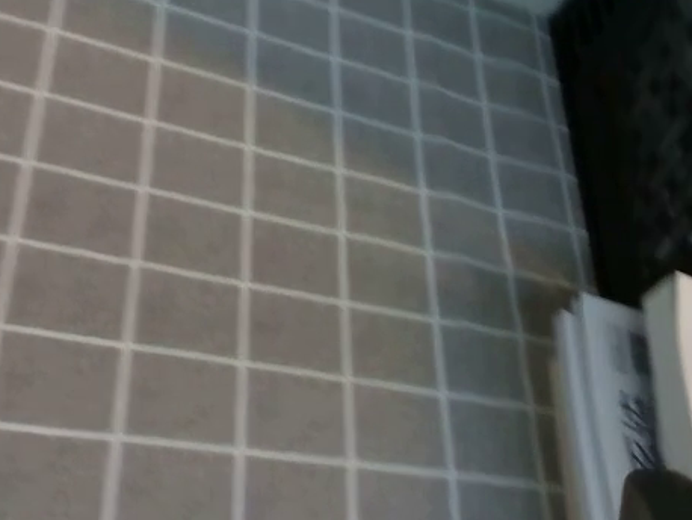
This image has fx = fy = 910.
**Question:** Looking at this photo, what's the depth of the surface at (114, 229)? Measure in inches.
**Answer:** 15.9 in

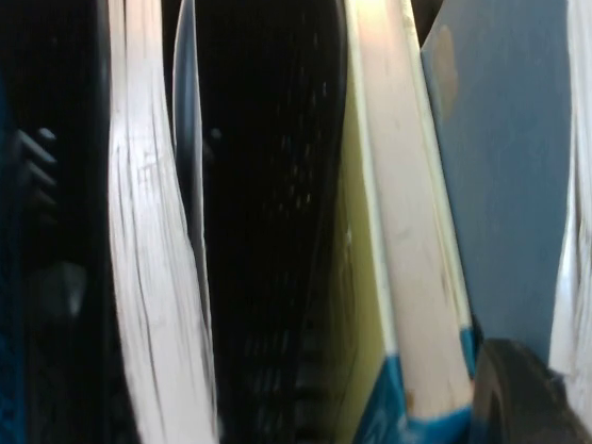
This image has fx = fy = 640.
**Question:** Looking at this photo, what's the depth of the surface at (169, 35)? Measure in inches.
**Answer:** 7.9 in

